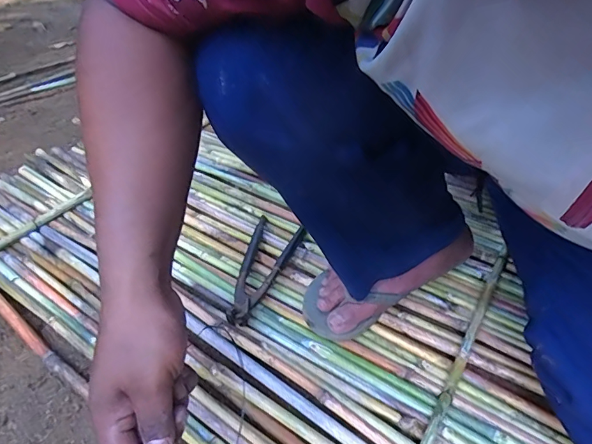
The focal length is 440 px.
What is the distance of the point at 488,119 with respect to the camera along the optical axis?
0.681 ft

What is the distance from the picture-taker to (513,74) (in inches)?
7.33

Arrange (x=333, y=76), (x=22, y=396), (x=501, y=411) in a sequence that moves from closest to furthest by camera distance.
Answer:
(x=333, y=76) → (x=501, y=411) → (x=22, y=396)

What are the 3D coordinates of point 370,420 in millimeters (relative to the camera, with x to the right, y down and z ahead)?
(82, 217, 485)

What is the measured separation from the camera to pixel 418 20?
18.9 cm

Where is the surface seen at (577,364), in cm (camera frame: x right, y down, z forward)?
(24.2, 12.3, 38.1)

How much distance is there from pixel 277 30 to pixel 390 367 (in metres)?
0.42

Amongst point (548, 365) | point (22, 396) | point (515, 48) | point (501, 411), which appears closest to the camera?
point (515, 48)

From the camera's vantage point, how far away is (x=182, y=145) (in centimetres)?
34.3

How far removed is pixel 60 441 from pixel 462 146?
54.1 cm

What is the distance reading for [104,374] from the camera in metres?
0.29

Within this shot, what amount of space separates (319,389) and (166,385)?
9.35 inches

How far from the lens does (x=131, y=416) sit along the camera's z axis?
309mm

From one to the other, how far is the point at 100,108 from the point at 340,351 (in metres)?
0.40

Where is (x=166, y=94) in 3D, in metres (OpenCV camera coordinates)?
(-0.095, -0.093, 0.322)

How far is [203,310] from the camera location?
0.60 m

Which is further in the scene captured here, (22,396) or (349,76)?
(22,396)

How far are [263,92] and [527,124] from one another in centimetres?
17.2

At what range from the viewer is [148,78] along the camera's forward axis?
31.6cm

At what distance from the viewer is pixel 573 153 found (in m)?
0.20

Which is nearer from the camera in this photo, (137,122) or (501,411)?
(137,122)

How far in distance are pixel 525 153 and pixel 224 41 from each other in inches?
7.74

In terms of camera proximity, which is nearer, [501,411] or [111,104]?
[111,104]
